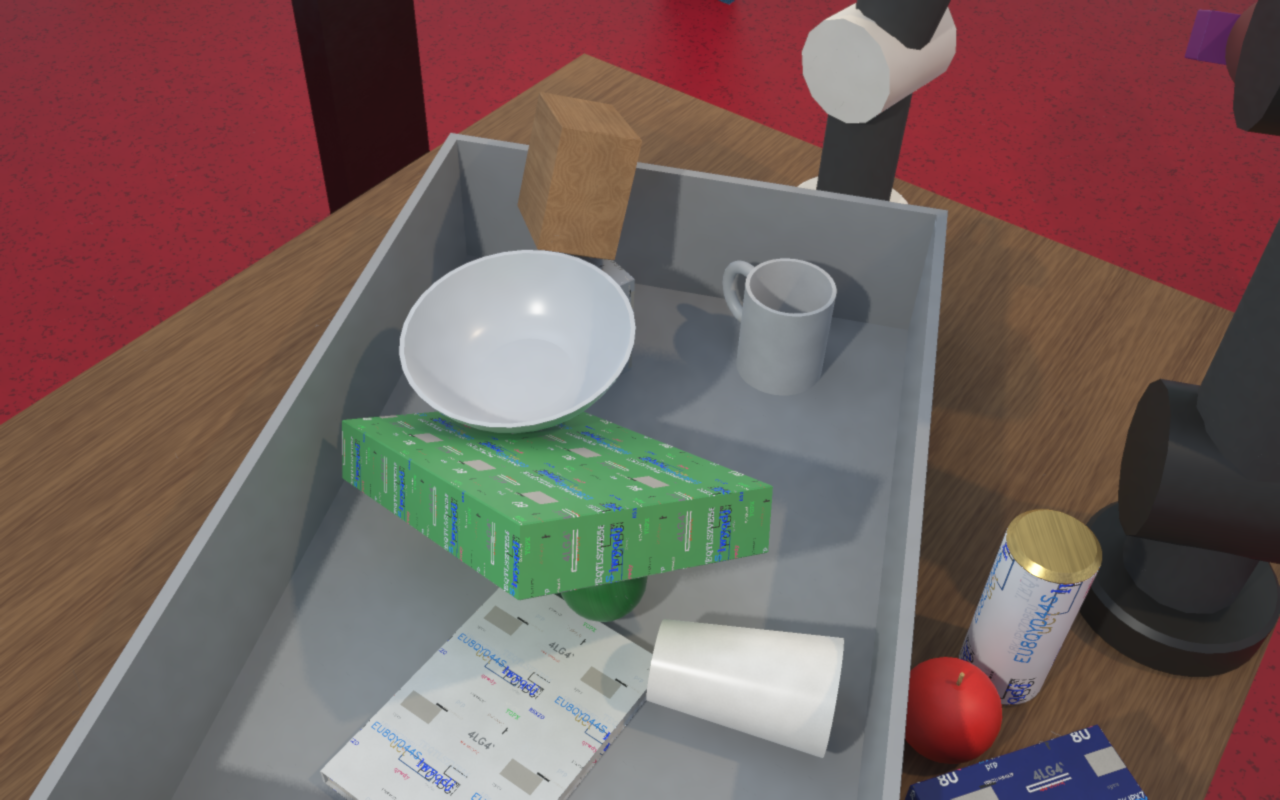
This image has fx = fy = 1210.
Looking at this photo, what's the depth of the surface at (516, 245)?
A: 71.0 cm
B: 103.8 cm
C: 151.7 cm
B
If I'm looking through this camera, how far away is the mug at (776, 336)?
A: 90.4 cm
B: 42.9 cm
A
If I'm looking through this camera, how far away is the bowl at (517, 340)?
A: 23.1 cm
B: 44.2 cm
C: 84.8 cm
C
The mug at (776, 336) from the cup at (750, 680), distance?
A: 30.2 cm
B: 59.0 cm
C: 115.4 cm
A
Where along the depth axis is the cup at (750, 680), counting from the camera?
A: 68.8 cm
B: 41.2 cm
A
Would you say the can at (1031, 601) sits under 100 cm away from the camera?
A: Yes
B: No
A
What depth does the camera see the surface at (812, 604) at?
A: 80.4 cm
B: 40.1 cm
A
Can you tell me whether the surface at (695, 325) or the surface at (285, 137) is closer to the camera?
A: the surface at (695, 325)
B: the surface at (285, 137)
A
